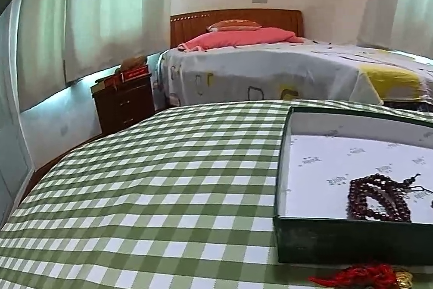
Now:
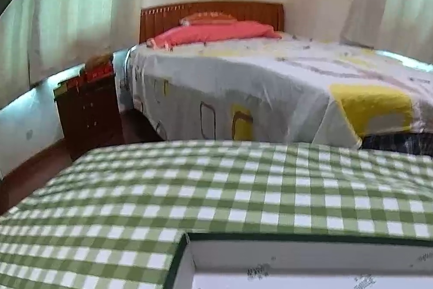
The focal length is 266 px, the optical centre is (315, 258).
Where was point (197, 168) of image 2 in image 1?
[275, 103]
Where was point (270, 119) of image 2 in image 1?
[313, 91]
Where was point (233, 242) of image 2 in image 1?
[319, 113]
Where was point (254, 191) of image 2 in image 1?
hidden
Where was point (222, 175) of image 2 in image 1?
hidden
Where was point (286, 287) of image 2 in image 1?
[348, 140]
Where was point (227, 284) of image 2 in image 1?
[313, 137]
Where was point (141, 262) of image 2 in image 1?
[252, 133]
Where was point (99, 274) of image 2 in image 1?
[219, 138]
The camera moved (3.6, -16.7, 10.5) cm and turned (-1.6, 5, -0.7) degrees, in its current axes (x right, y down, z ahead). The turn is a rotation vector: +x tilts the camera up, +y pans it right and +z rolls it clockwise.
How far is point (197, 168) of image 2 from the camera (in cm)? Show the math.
Match in image 1: (275, 103)
Lens distortion: too large to triangulate
Depth by eye ≈ 26.3 cm
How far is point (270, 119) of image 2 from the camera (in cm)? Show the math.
Match in image 1: (313, 91)
Lens distortion: too large to triangulate
Depth by eye ≈ 43.7 cm
